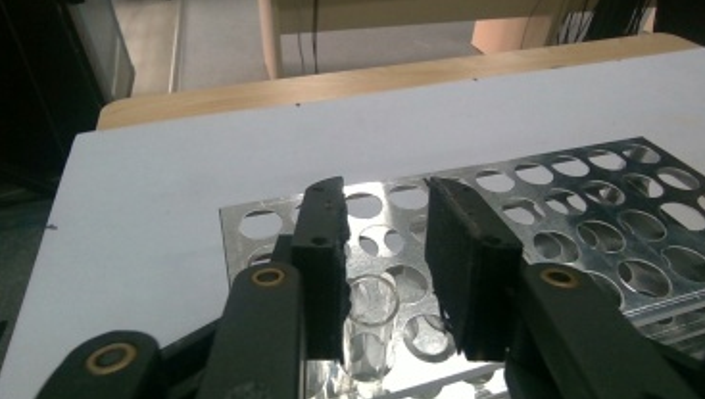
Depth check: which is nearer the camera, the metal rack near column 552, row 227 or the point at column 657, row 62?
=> the metal rack near column 552, row 227
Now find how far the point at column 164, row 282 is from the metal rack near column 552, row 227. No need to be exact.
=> approx. 21 centimetres
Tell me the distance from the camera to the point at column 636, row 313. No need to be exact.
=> approx. 16 centimetres
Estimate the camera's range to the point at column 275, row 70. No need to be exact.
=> approx. 163 centimetres
